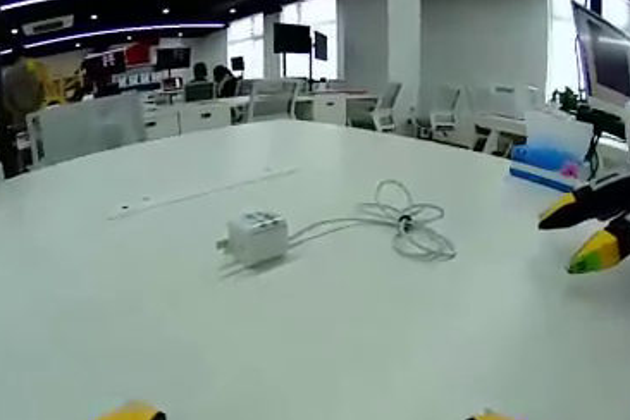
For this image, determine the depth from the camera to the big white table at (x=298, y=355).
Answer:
20.8 centimetres
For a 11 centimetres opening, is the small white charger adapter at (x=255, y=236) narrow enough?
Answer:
yes
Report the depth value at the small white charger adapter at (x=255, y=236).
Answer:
29.3 centimetres
